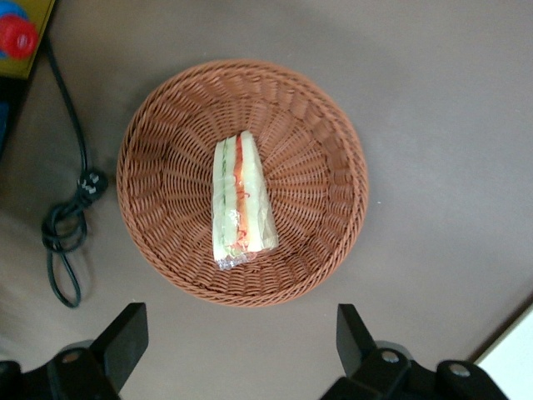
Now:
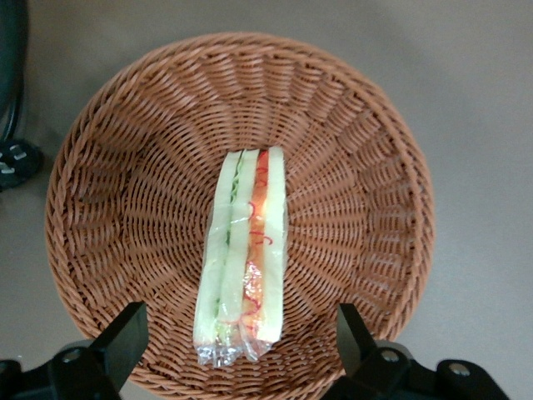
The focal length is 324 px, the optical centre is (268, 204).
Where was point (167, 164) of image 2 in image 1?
[182, 160]
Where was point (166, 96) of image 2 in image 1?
[167, 117]
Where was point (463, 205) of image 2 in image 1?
[399, 132]
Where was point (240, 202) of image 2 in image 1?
[228, 175]
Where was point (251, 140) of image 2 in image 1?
[230, 129]
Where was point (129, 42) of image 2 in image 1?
[135, 85]
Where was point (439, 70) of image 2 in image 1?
[354, 35]
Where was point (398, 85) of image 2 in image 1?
[326, 57]
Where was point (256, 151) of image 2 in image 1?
[234, 137]
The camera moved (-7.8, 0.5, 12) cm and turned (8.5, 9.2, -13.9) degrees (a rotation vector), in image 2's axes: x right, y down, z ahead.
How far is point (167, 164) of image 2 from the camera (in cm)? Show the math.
Match in image 1: (182, 160)
Lens distortion: small
Corrected for the turn = (182, 160) rotated by (-8.5, -9.2, 13.9) degrees = (134, 180)
Parallax in x = 134 - 167 = -33 px
Pixels from centre = 134 - 268 = -134 px
Depth = (focal length * move right - pixels from centre * move ahead) / parallax = (324 * (-7.8) - (-134) * 12) / (-33) = (-2527.2 - (-1608)) / (-33) = -919.2 / (-33) = 27.9 cm
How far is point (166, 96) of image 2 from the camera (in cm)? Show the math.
Match in image 1: (167, 117)
Lens distortion: small
Corrected for the turn = (167, 117) rotated by (-8.5, -9.2, 13.9) degrees = (131, 135)
Parallax in y = 135 - 96 = 39 px
Pixels from centre = 135 - 204 = -69 px
Depth = (focal length * move down - pixels from centre * move ahead) / parallax = (324 * 0.5 - (-69) * 12) / 39 = (162 - (-828)) / 39 = 990 / 39 = 25.4 cm
